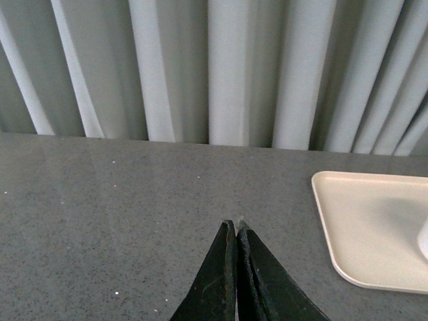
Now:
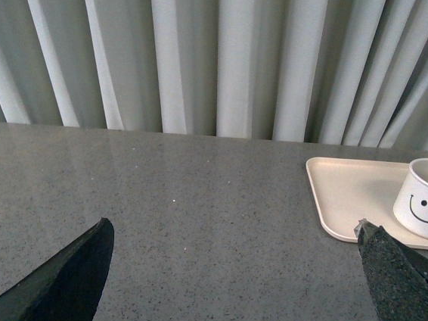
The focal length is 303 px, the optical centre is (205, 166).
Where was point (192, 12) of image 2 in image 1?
[176, 2]
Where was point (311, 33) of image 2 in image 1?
[318, 26]
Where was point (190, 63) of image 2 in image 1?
[176, 62]
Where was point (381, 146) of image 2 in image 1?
[397, 154]
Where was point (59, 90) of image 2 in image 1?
[28, 95]
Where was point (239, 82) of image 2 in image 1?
[233, 84]
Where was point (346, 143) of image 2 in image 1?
[357, 150]
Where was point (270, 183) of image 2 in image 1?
[270, 205]
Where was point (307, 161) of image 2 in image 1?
[313, 176]
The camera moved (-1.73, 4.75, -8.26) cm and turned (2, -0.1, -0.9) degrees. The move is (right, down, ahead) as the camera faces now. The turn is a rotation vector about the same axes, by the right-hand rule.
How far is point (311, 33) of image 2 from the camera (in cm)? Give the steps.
In image 1: (318, 26)
Lens distortion: small
Corrected for the turn = (318, 26) rotated by (-2, 0.1, 0.9) degrees = (319, 40)
Disparity in x = 319 - 311 = 8 px, too small to triangulate
Estimated depth ≈ 55.0 cm
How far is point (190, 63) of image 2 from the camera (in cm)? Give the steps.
In image 1: (176, 62)
Lens distortion: small
Corrected for the turn = (176, 62) rotated by (-2, 0.1, 0.9) degrees = (178, 73)
Disparity in x = 178 - 190 = -12 px
Pixels from centre = 178 - 205 = -27 px
Depth = (focal length · move right - pixels from centre · move ahead) / disparity = (303 · (-1.73) - (-27) · (-8.26)) / (-12) = (-524.19 - 223.02) / (-12) = -747.21 / (-12) = 62.3 cm
